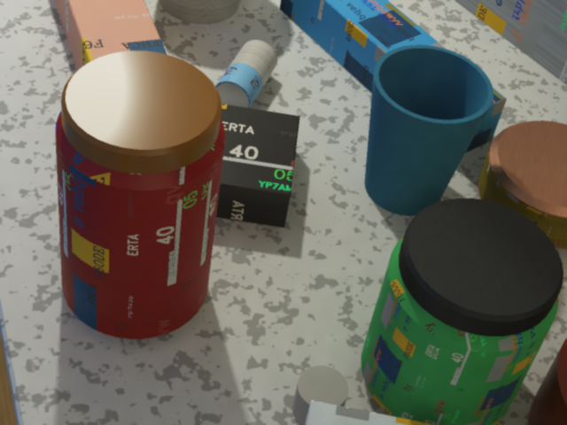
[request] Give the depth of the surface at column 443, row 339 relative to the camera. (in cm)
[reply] 47.3
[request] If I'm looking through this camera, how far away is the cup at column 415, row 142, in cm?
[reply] 58.5
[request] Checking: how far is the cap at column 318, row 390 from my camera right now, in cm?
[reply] 51.7
